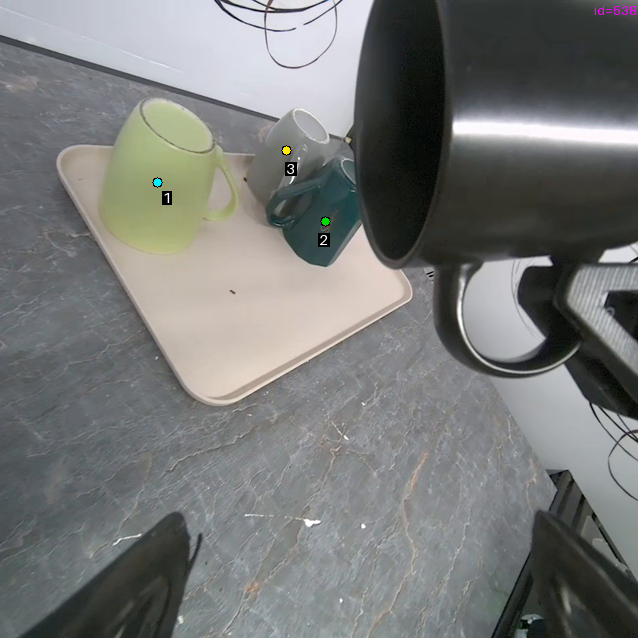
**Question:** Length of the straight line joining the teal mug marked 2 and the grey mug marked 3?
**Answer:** approximately 8.9 cm

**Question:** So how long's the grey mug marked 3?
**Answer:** approximately 11.8 cm

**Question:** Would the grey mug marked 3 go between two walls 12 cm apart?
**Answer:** yes

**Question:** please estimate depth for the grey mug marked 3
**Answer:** approximately 41.7 cm

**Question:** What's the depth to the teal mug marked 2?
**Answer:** approximately 42.4 cm

